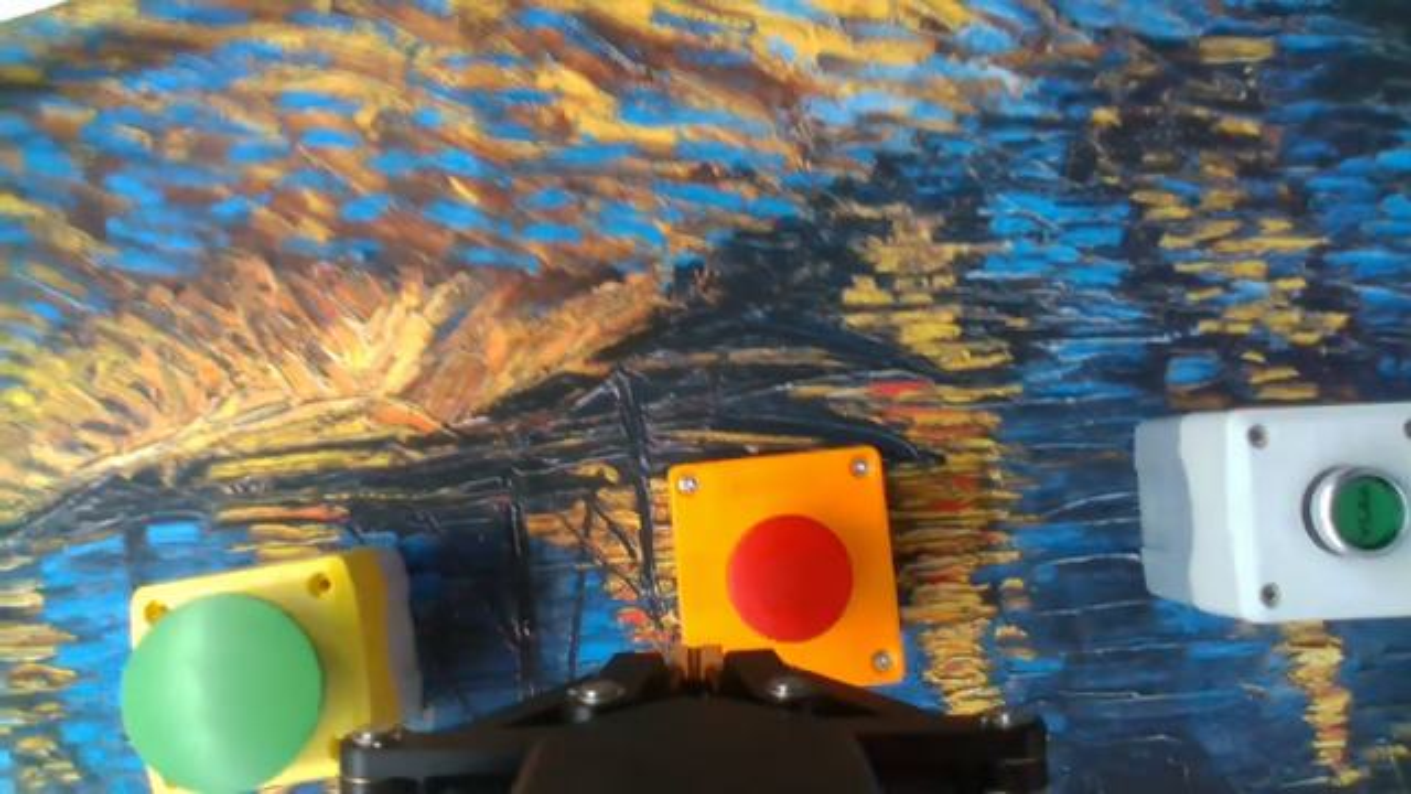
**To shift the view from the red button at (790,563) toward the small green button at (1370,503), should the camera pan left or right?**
right

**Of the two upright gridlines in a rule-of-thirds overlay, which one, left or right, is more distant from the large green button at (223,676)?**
right

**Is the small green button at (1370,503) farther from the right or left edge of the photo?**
left

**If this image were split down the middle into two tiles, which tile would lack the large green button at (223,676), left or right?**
right

